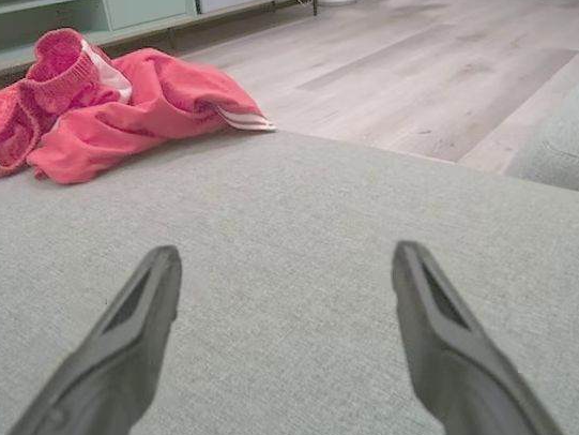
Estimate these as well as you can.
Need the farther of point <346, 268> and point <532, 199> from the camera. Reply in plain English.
Point <532, 199>, it's more distant.
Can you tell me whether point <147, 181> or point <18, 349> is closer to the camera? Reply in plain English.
Point <18, 349> sits closer.
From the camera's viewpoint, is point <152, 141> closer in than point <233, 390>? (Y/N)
N
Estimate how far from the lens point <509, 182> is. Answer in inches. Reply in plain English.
15.6 inches or so.
